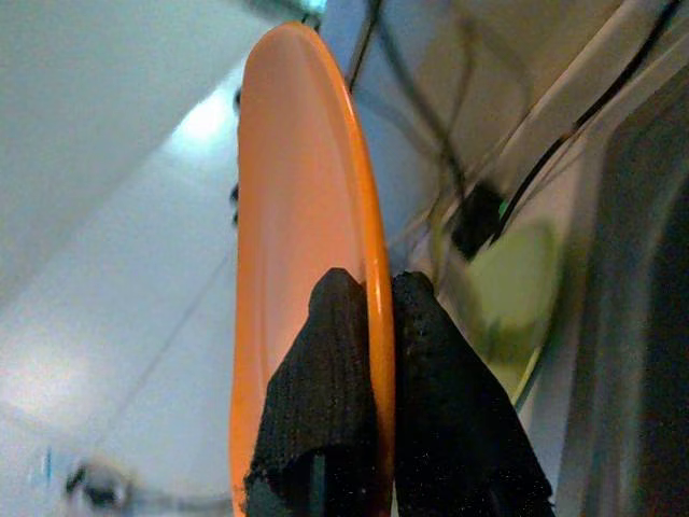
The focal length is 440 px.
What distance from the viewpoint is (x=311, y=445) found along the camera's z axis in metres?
0.056

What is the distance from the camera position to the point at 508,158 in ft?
1.361

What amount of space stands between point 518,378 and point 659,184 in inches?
5.26

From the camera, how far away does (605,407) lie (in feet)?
0.625

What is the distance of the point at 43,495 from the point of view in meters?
0.643

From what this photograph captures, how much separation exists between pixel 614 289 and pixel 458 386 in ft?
0.668

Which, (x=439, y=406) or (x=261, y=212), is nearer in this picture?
(x=439, y=406)

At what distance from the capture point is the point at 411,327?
0.071 metres

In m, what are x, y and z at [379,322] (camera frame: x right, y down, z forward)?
(0.006, 0.011, 0.073)

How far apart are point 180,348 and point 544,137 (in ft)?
2.223

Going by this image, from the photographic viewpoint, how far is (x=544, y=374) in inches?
9.60

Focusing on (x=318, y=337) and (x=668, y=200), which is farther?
(x=668, y=200)

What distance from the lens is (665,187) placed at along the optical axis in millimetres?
226

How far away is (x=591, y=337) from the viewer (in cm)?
22.0

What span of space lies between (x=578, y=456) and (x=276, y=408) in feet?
0.600

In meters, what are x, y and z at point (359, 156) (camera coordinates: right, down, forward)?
(0.003, -0.020, 0.087)

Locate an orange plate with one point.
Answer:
[295, 247]

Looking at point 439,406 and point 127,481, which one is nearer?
point 439,406
